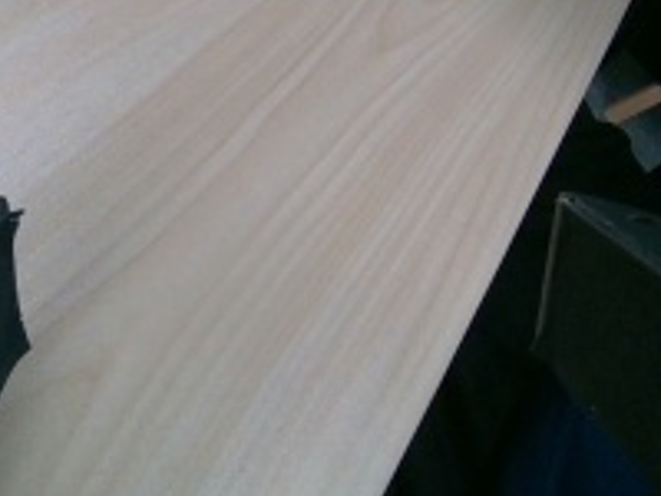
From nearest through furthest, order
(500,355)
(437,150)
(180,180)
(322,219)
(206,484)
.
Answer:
1. (206,484)
2. (180,180)
3. (322,219)
4. (437,150)
5. (500,355)

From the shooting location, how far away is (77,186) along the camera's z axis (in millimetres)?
160

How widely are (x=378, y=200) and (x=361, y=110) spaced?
0.030 m

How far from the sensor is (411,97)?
0.788 feet

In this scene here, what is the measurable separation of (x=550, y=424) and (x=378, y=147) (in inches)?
5.07

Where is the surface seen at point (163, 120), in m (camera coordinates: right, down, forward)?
(-0.043, -0.033, 0.180)

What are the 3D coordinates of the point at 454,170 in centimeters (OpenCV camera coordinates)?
(3.9, -2.5, 23.9)

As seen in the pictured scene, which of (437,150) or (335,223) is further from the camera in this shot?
(437,150)

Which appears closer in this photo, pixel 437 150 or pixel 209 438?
pixel 209 438

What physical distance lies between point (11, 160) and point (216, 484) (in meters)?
0.085

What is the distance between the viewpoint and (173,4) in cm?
19.5

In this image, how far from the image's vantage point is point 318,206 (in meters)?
0.201

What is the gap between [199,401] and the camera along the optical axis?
161mm

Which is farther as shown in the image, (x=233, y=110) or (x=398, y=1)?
(x=398, y=1)

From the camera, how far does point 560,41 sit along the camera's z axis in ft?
1.011

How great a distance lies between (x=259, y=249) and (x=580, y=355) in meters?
0.100

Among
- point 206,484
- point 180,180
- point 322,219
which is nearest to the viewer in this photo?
point 206,484

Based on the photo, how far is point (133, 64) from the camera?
0.591ft

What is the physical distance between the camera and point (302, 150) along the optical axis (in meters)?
0.204

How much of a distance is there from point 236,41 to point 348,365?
0.096m

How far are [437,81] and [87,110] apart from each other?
12.9cm

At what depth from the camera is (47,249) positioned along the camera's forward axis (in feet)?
0.495

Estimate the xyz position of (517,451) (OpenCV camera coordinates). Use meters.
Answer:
(0.066, 0.073, 0.280)
